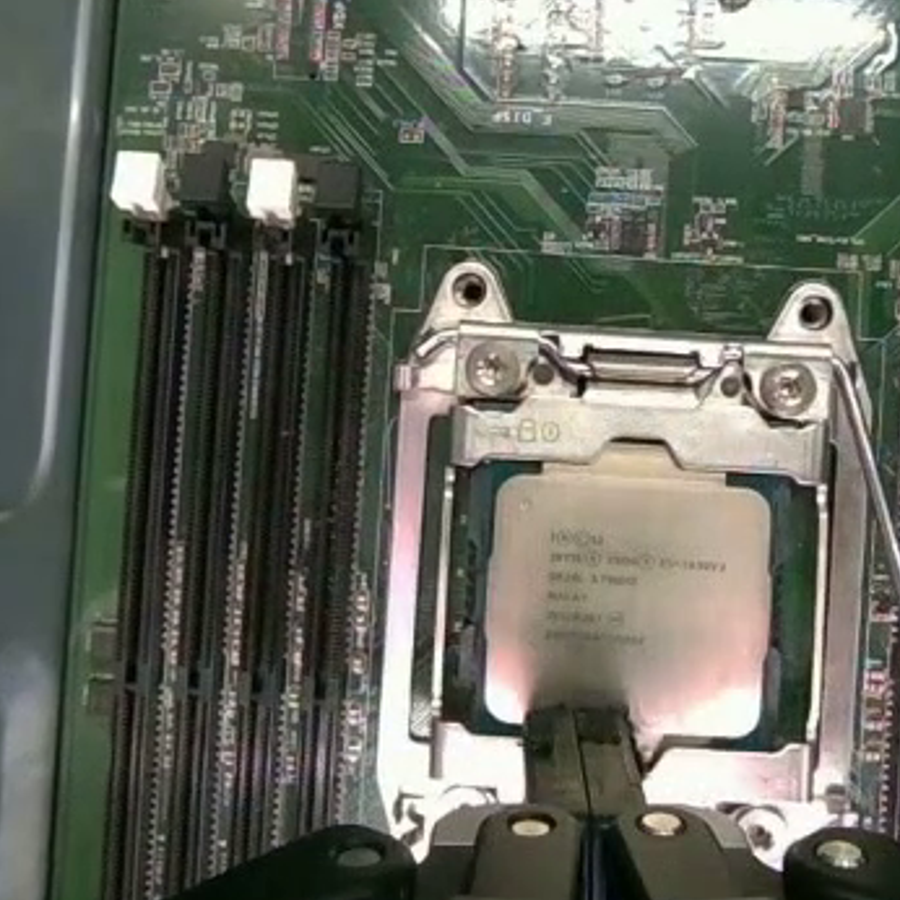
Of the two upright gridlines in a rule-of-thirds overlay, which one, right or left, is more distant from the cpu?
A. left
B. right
A
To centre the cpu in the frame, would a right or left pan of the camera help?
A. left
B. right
B
